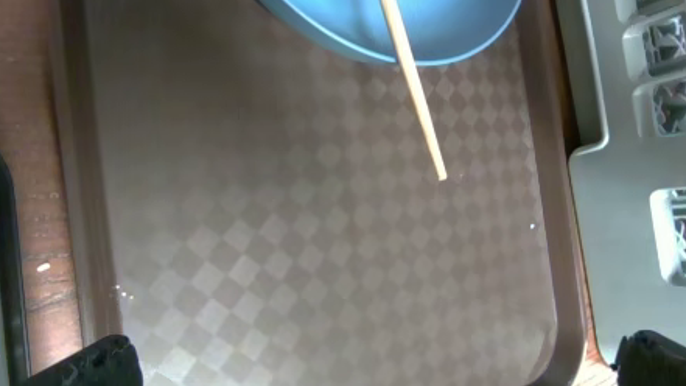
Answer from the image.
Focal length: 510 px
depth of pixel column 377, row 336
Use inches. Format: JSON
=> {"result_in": 11.0}
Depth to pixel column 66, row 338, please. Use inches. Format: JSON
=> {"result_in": 8.4}
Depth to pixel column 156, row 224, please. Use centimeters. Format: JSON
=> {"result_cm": 23.2}
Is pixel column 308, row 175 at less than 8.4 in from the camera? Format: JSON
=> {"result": false}
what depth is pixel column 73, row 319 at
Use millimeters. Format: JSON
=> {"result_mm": 216}
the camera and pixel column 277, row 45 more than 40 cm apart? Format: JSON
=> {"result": false}
